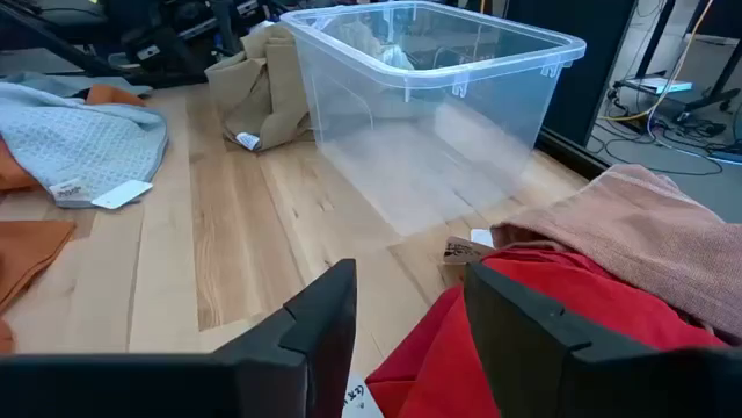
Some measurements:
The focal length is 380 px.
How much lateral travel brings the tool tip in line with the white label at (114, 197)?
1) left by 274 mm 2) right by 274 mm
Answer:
1
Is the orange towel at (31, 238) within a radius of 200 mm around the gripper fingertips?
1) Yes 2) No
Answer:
2
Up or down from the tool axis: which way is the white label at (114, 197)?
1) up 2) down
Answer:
2
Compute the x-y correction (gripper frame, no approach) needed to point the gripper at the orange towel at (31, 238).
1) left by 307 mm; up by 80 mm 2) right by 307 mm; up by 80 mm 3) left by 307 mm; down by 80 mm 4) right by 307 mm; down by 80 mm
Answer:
3
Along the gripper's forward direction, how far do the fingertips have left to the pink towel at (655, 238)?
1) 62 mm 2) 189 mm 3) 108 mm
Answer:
3
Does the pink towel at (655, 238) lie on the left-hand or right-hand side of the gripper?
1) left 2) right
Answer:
2
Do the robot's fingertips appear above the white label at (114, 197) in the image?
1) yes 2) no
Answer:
2
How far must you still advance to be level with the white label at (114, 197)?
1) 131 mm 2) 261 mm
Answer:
2
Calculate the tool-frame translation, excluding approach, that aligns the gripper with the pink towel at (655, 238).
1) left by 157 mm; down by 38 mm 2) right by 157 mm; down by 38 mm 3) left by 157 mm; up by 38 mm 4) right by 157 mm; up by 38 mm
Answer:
2
